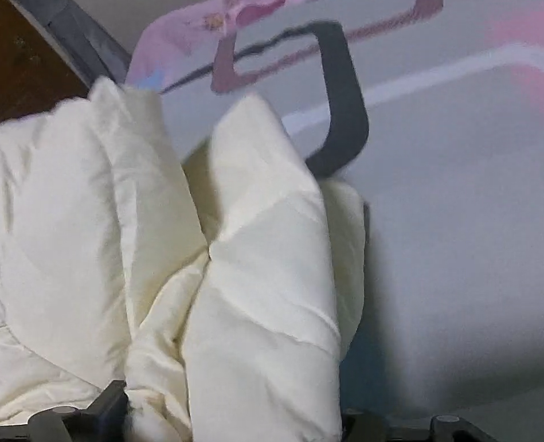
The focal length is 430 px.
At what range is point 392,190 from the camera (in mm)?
226

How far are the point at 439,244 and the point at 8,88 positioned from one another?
2.081 m

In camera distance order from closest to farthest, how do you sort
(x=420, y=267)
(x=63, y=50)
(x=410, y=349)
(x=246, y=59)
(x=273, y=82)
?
(x=410, y=349) → (x=420, y=267) → (x=273, y=82) → (x=246, y=59) → (x=63, y=50)

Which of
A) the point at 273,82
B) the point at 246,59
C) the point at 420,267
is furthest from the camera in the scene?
the point at 246,59

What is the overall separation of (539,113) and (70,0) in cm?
177.6

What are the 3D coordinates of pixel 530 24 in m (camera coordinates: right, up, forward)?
(0.214, 0.166, 0.276)

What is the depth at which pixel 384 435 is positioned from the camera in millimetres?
83

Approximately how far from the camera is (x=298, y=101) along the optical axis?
32.7cm

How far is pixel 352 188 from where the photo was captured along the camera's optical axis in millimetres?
236

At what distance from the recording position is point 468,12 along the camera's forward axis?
321mm

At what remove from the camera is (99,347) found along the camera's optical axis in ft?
0.437

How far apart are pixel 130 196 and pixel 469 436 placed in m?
0.120

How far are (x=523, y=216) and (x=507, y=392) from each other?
8.6 cm

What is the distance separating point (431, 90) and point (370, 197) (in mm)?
103

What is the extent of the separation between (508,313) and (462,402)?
42 millimetres

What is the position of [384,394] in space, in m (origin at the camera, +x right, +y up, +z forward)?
(0.046, -0.066, 0.155)

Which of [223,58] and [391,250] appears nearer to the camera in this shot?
[391,250]

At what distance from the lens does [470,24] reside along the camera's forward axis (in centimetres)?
30.7

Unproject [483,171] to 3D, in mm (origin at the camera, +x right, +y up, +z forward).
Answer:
(112, 29, 207)

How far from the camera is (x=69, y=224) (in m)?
0.137

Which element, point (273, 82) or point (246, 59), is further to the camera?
point (246, 59)

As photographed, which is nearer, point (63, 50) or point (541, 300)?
point (541, 300)

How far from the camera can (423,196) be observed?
213 mm
